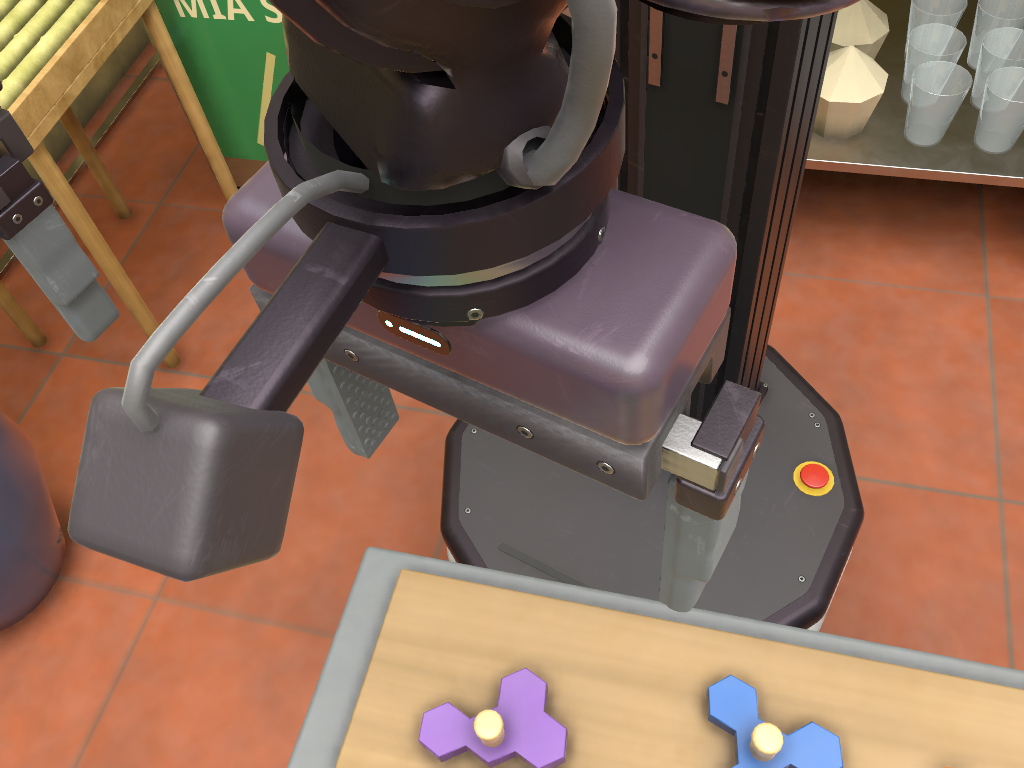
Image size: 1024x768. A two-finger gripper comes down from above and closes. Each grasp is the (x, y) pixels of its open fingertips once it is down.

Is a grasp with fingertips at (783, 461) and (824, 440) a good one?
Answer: No

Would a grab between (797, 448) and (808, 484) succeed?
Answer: No

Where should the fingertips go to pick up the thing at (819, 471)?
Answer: [[790, 469], [838, 486]]

